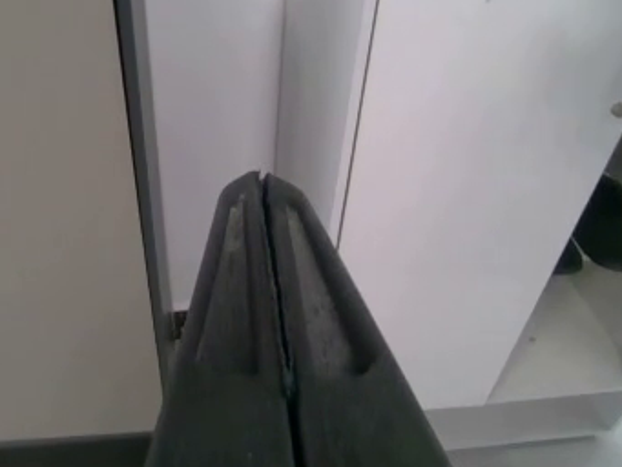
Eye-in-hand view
Measure how far point (39, 210) and point (247, 77) are from each other. (in centimetres) Roughly is fine.

24

Find the depth of point (39, 210). (in centimetres) Roughly is fine.

35

Is point (482, 88) in front of point (497, 427), as seen from the camera?

Yes

What's the difference between how far point (247, 77) is and how far point (2, 92) is from the camera in centimetres? Roughly is fine.

23

Now find how far point (482, 88) is from point (2, 92). (in centimetres) Roughly is fine.

26

What's the distance between point (497, 427) and point (270, 48) in centimetres? Roughly is fine.

46

For this image, determine the depth of point (270, 48). (in centimetres) Roughly is fine.

50

